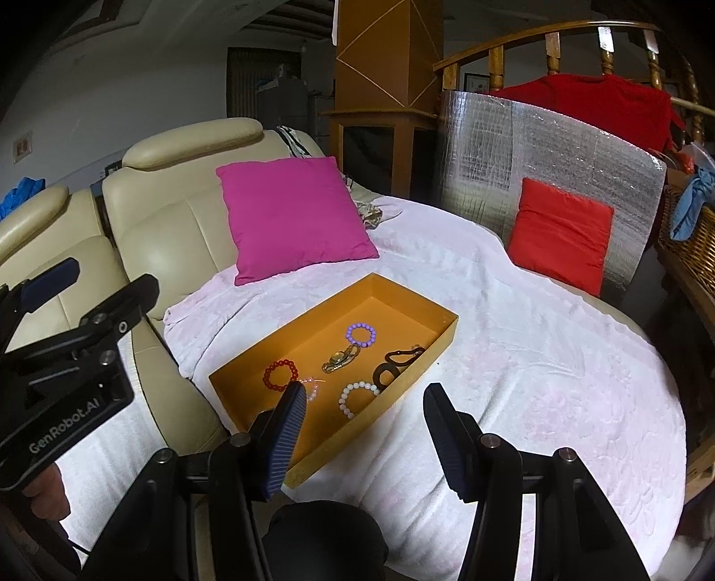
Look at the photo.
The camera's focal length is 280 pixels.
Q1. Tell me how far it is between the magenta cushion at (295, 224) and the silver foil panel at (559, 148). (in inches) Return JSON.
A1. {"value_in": 40.6}

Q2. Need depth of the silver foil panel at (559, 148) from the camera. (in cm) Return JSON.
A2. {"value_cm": 71.7}

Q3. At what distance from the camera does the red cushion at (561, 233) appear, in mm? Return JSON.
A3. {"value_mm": 778}

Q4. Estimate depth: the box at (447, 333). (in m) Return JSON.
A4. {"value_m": 0.429}

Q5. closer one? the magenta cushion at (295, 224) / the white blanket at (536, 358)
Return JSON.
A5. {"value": "white blanket"}

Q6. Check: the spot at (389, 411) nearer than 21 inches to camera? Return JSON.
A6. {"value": true}

